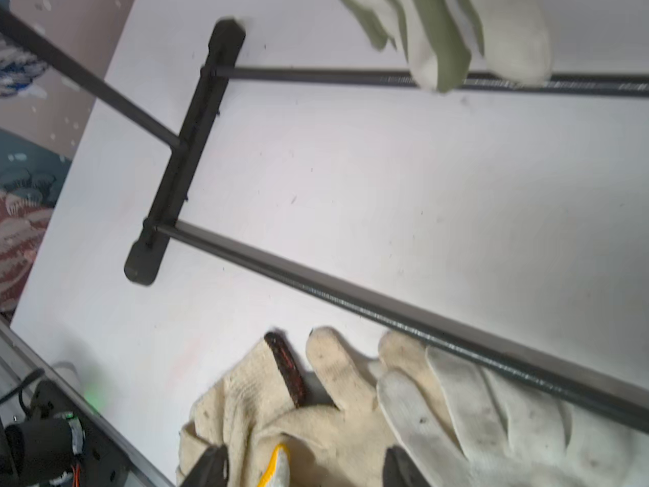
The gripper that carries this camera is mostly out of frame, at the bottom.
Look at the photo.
What is the fingertip distance to the beige knit glove seen at 249,399?
[1] 21.0 cm
[2] 39.4 cm
[3] 73.8 cm
=> 1
